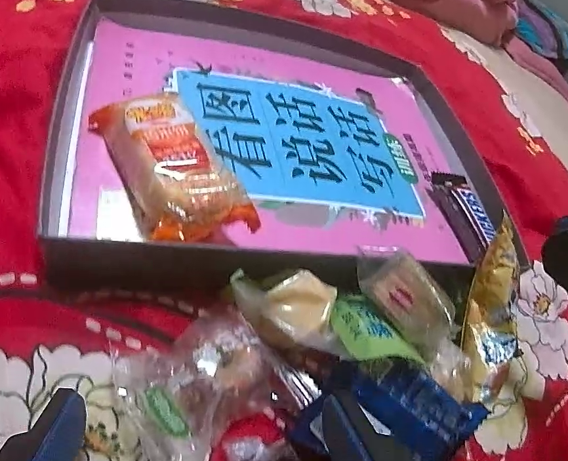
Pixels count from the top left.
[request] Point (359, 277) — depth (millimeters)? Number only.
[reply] 174
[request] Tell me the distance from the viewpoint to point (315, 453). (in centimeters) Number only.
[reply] 15.0
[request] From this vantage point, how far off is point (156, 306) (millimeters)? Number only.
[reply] 161
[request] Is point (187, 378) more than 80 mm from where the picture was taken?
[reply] Yes
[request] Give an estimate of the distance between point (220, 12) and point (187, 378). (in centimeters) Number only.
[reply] 28.3
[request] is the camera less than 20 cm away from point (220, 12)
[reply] No
